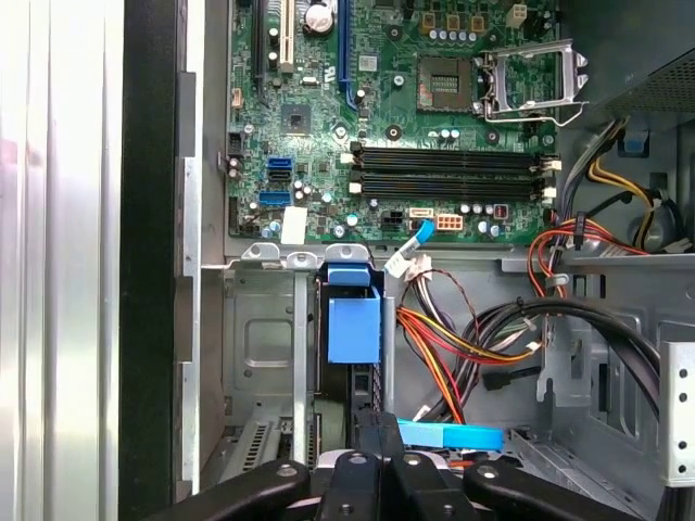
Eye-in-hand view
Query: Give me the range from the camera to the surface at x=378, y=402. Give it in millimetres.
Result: Roughly 181mm from the viewpoint.
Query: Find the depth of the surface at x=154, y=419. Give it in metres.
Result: Somewhere near 0.151m.
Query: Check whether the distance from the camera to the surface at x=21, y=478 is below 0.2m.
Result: no
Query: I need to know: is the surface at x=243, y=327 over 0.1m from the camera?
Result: yes
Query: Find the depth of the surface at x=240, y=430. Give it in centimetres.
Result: 31.7cm or so.
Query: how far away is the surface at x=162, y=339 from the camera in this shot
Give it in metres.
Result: It's about 0.152m away.
